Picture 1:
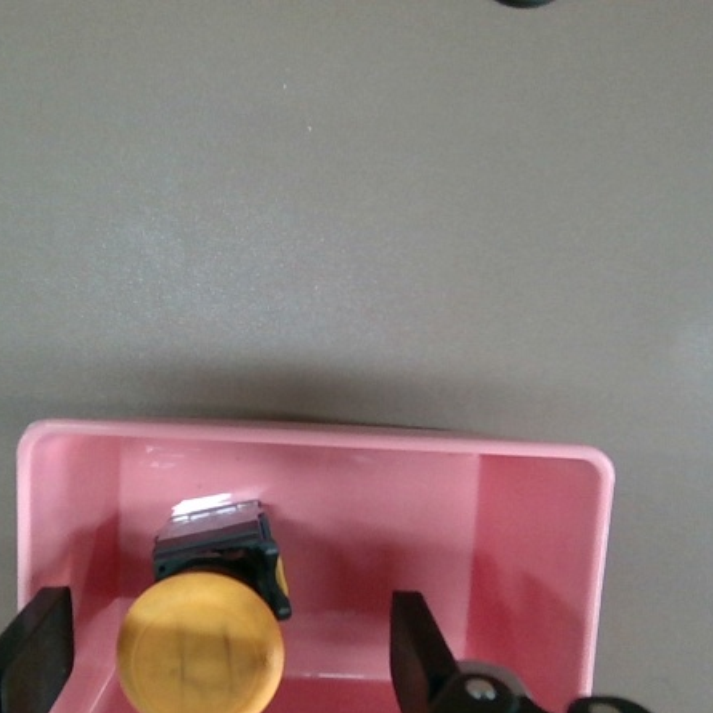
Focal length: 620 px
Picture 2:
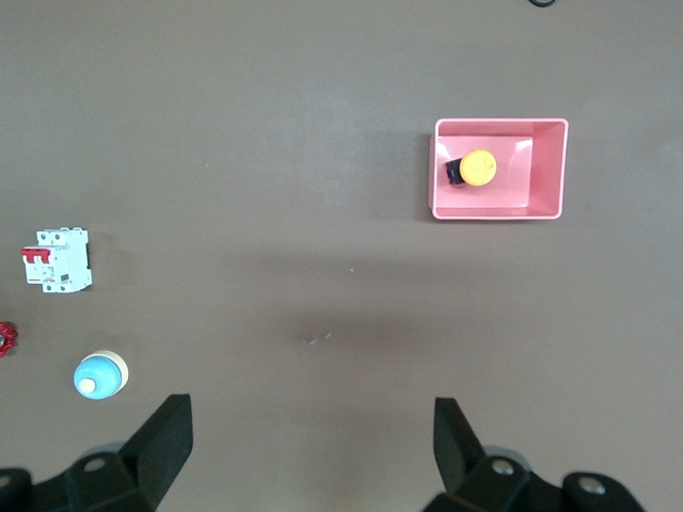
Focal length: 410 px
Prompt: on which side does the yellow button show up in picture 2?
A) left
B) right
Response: B

